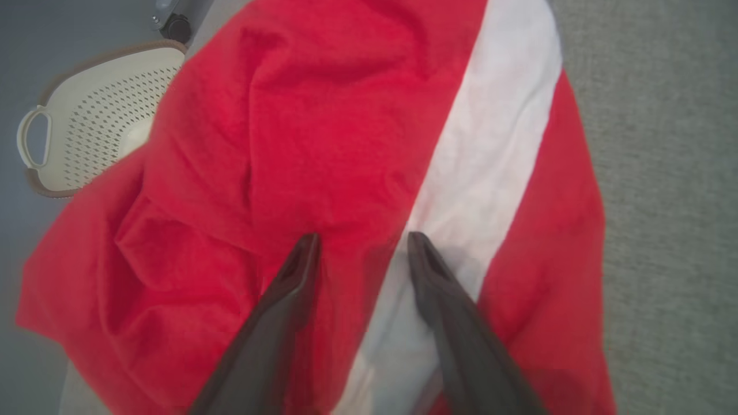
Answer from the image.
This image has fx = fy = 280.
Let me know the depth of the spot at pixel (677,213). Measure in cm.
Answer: About 10.2 centimetres
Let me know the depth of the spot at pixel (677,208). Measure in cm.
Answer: About 10.3 centimetres
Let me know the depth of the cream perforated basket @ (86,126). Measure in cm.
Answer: About 51.7 centimetres
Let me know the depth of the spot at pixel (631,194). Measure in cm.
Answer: About 10.6 centimetres
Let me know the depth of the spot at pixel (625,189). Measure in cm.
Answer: About 10.6 centimetres
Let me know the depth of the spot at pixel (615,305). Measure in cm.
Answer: About 9.9 centimetres
